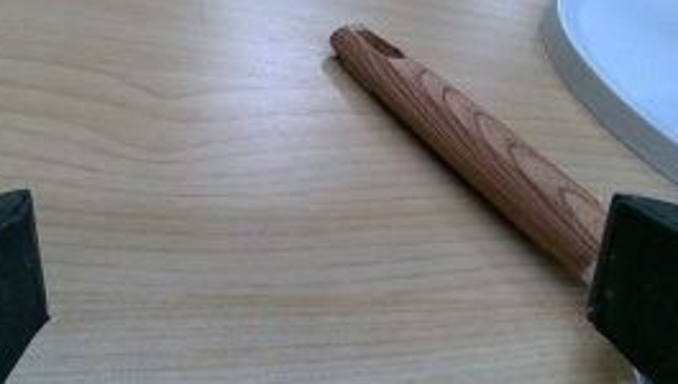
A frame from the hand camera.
[INFO] proximity winner the spot at pixel 351,231 vs the spot at pixel 131,321: the spot at pixel 131,321
[INFO] proximity winner the spot at pixel 546,8 vs the spot at pixel 72,226: the spot at pixel 72,226
[INFO] proximity winner the spot at pixel 507,295 vs the spot at pixel 244,354: the spot at pixel 244,354
[INFO] the spot at pixel 236,305 camera distance: 12.9 cm
